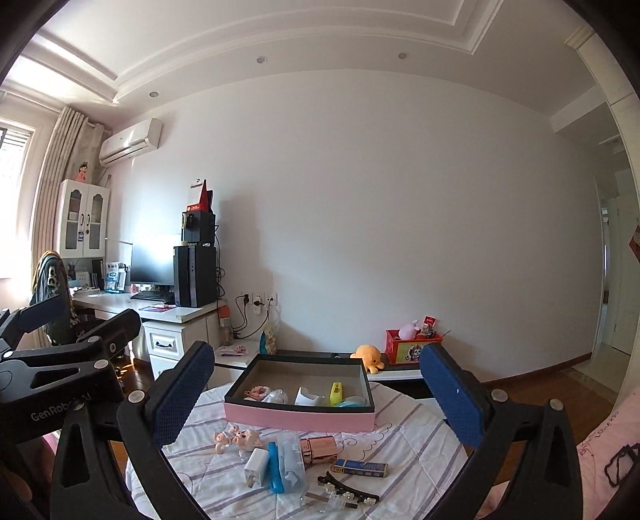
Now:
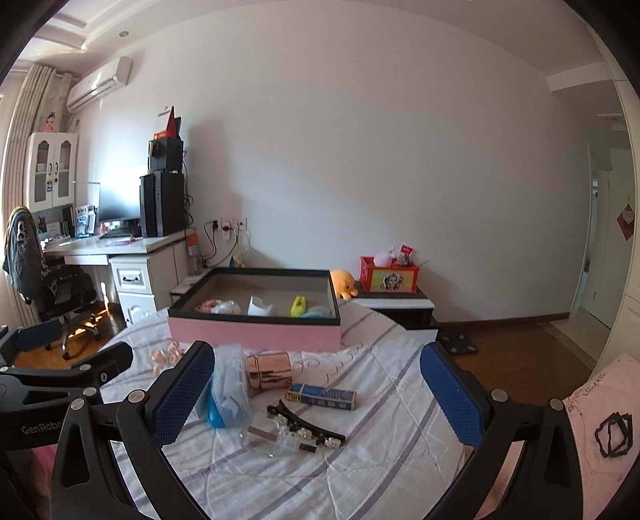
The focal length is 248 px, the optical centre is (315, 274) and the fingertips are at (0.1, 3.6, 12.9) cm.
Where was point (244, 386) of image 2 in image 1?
[302, 464]
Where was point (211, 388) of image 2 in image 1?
[273, 464]
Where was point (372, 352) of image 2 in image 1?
[400, 430]
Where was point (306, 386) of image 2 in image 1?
[348, 461]
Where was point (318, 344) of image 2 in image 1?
[355, 426]
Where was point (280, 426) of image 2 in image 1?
[329, 491]
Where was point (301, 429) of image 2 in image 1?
[346, 492]
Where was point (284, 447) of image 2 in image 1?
[333, 506]
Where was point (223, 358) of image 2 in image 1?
[279, 440]
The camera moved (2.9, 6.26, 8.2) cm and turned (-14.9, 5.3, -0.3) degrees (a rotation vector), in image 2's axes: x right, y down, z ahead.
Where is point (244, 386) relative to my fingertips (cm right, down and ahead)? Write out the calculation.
In image 1: (302, 464)
Lens distortion: too large to triangulate
Depth by eye ≈ 22.5 cm
Right of the camera ≈ -7.2 cm
Down from the camera ≈ 11.4 cm
Offset = (right, down, depth) − fingertips = (-7.2, 11.4, 22.5) − (0.1, 3.6, 12.9) = (-7.3, 7.8, 9.6) cm
Is that point where the fingertips would close? no
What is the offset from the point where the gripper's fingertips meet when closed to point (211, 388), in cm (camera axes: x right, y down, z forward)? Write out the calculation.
In image 1: (273, 464)
Lens distortion: too large to triangulate
Depth by eye ≈ 23.3 cm
Right of the camera ≈ -11.5 cm
Down from the camera ≈ 12.6 cm
Offset = (right, down, depth) − fingertips = (-11.5, 12.6, 23.3) − (0.1, 3.6, 12.9) = (-11.6, 9.0, 10.4) cm
Is that point where the fingertips would close? no
